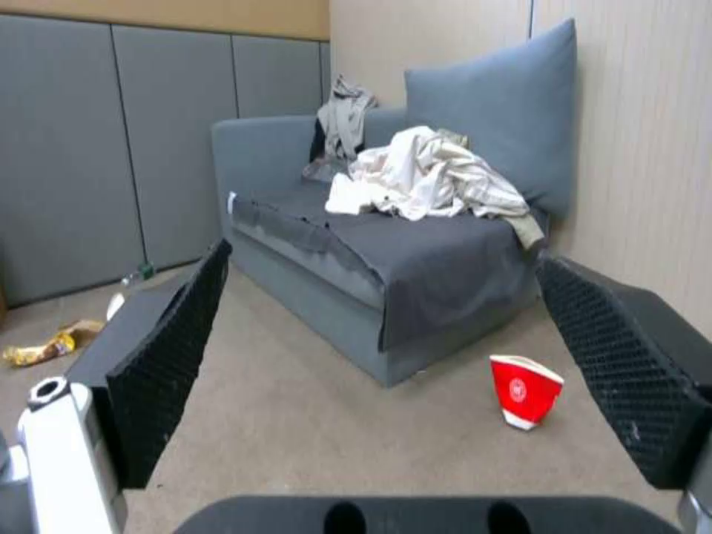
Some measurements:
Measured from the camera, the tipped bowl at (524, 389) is 31 inches away.
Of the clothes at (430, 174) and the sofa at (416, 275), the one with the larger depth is the clothes.
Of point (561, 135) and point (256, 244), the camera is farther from point (256, 244).
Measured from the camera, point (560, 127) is 44 inches away.
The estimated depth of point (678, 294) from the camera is 39 inches.
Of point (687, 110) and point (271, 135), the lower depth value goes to point (687, 110).
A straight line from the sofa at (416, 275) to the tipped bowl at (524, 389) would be 12 inches long.
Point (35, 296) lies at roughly 62 inches from the camera.
